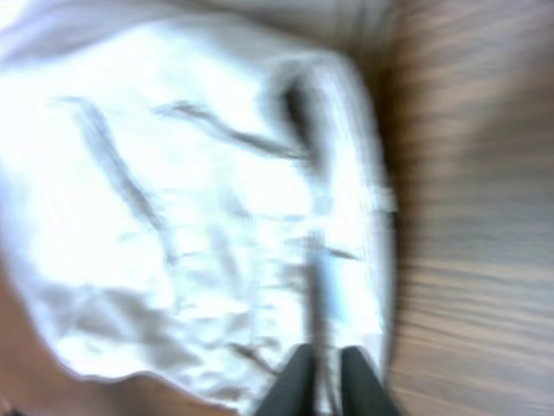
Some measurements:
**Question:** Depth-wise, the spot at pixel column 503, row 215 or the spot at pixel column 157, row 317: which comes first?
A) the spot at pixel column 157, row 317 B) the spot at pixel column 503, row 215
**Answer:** B) the spot at pixel column 503, row 215

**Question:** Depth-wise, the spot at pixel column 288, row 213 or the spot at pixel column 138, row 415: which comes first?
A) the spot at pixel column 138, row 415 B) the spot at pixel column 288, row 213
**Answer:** B) the spot at pixel column 288, row 213

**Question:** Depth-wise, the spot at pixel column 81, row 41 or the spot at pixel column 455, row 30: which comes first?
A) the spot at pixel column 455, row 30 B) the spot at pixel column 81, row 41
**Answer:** A) the spot at pixel column 455, row 30

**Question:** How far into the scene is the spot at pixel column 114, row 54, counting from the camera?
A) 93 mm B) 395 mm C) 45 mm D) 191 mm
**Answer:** D) 191 mm

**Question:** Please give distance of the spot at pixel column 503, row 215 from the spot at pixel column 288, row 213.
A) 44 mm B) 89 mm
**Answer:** B) 89 mm

